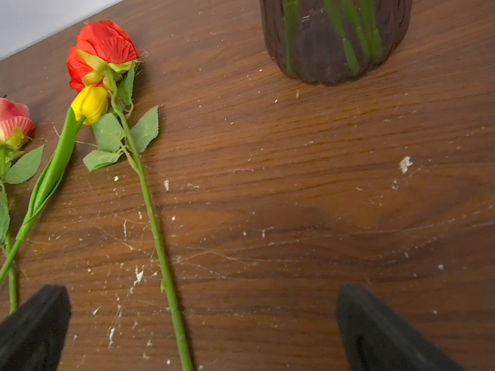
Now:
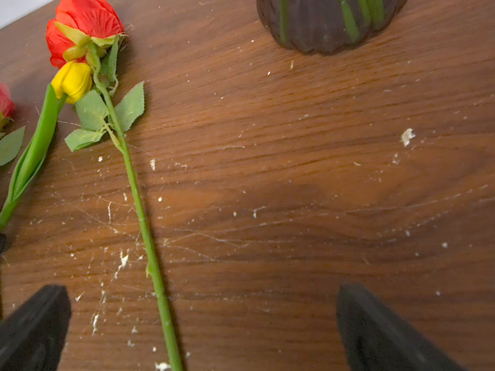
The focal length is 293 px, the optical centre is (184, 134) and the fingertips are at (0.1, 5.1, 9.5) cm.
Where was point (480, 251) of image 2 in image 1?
[474, 273]
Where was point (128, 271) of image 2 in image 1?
[143, 287]
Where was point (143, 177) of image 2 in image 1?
[157, 196]
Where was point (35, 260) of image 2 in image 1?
[53, 274]
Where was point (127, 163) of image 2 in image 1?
[142, 183]
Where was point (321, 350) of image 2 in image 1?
[327, 364]
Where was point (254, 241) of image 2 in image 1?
[263, 260]
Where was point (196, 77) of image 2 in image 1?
[207, 103]
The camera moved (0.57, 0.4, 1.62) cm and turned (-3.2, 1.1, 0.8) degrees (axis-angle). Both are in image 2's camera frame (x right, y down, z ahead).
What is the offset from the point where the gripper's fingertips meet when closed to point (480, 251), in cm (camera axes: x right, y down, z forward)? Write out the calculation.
Match in image 1: (474, 273)
Lens distortion: small
Without the rotation = (474, 273) rotated by (3.2, -1.1, -0.8) degrees = (458, 247)
Disparity in x = 458 - 480 = -22 px
Pixels from centre = 458 - 184 = 274 px
Depth = (focal length * move right - pixels from centre * move ahead) / disparity = (293 * 0.57 - 274 * 1.62) / (-22) = (167.01 - 443.88) / (-22) = -276.87 / (-22) = 12.6 cm
Right of the camera: about 12.8 cm
Down from the camera: about 4.7 cm
Offset = (right, down, depth) - fingertips = (12.8, 4.7, 12.6) - (0.1, 5.1, 9.5) = (12.7, -0.4, 3.1) cm
Between the fingers? no
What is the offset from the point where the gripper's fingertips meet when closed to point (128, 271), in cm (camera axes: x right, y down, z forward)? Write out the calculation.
Match in image 1: (143, 287)
Lens distortion: small
Without the rotation = (143, 287) rotated by (3.2, -1.1, -0.8) degrees = (140, 268)
Disparity in x = 140 - 128 = 12 px
Pixels from centre = 140 - 184 = -44 px
Depth = (focal length * move right - pixels from centre * move ahead) / disparity = (293 * 0.57 - (-44) * 1.62) / 12 = (167.01 - (-71.28)) / 12 = 238.29 / 12 = 19.9 cm
Right of the camera: about -3.9 cm
Down from the camera: about 8.7 cm
Offset = (right, down, depth) - fingertips = (-3.9, 8.7, 19.9) - (0.1, 5.1, 9.5) = (-4.0, 3.6, 10.4) cm
Between the fingers? no
